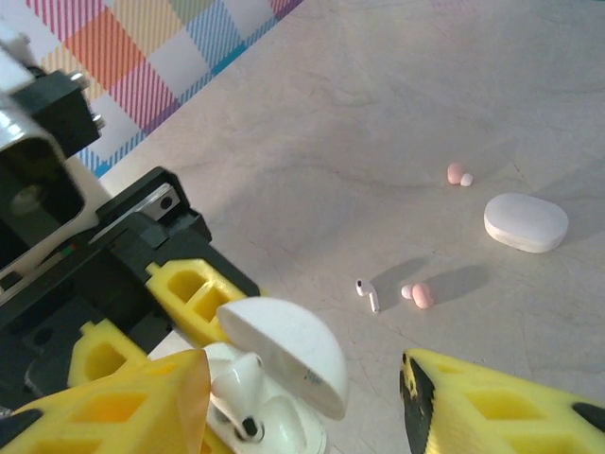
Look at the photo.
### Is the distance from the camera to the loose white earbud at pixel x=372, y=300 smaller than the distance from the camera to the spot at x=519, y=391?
no

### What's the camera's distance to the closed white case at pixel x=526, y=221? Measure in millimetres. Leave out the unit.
293

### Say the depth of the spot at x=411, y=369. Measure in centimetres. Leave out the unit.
8.2

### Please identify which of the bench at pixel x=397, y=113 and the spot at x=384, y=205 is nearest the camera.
spot at x=384, y=205

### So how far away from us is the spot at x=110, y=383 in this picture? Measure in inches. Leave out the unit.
2.8

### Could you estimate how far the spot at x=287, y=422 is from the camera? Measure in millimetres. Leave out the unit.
99

